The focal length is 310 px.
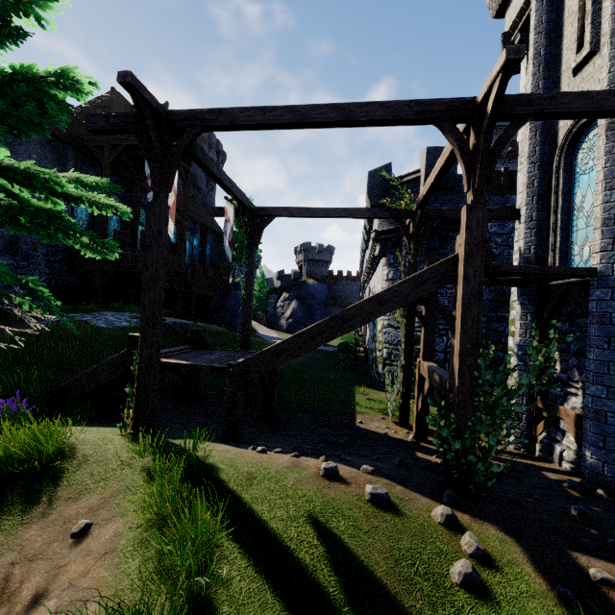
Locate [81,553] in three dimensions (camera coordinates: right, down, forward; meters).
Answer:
(-2.57, 2.79, 3.49)

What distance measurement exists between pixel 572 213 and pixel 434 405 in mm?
6844

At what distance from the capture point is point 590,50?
7465 mm

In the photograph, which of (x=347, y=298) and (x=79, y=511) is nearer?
(x=79, y=511)

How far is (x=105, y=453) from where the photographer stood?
509 centimetres

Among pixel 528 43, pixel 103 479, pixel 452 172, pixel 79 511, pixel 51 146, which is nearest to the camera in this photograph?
pixel 79 511

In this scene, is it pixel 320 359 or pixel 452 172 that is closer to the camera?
pixel 452 172

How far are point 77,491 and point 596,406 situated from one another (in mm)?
9295

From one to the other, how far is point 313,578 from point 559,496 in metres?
5.39

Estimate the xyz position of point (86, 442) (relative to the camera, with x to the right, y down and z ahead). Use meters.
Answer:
(-3.84, 2.35, 5.36)

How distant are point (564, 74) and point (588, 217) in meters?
4.36

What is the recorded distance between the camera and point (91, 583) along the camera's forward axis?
3117 millimetres

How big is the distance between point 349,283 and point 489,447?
5908 cm

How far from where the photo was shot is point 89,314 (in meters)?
15.1

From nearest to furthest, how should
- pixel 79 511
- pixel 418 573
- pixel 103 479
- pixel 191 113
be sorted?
pixel 418 573
pixel 79 511
pixel 103 479
pixel 191 113

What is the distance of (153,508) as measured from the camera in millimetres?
3965

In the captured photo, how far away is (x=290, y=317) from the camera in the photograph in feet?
181

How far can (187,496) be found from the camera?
4121 mm

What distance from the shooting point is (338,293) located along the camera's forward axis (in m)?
63.9

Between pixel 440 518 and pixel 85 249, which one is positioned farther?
pixel 85 249

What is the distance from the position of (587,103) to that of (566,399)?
21.5 ft

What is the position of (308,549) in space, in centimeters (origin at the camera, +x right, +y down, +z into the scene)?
(2, 265, 337)

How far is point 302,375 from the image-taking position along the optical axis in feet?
58.0
